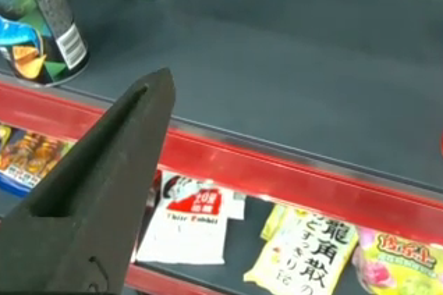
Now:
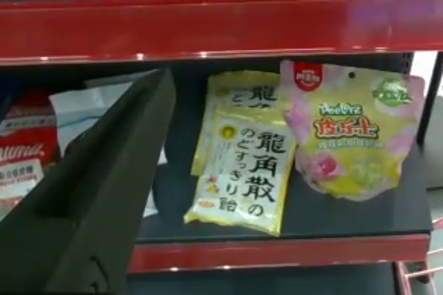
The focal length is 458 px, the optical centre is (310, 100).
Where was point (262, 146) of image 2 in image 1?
[327, 232]
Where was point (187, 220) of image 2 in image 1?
[245, 279]
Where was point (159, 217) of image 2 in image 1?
[225, 269]
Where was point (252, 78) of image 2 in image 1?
hidden
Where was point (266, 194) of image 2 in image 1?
[319, 278]
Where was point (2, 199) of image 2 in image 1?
hidden
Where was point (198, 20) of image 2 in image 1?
[312, 185]
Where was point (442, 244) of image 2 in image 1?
out of view
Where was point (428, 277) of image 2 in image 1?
out of view
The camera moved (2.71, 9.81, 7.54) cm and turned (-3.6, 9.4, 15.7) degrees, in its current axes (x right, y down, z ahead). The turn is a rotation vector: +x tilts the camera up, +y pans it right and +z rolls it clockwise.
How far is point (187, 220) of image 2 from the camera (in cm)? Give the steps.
Same point in image 1: (245, 279)
Lens distortion: small
With the camera's turn undone = (245, 279) rotated by (3.6, -9.4, -15.7) degrees = (217, 272)
Shift in y = 272 - 220 = 52 px
Pixels from centre = 272 - 100 = 172 px
Depth = (focal length * move down - pixels from centre * move ahead) / shift = (458 * 9.81 - 172 * 7.54) / 52 = (4492.98 - 1296.88) / 52 = 3196.1 / 52 = 61.5 cm
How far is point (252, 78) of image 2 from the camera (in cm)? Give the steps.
Same point in image 1: hidden, so can't triangulate
Depth ≈ 75.6 cm
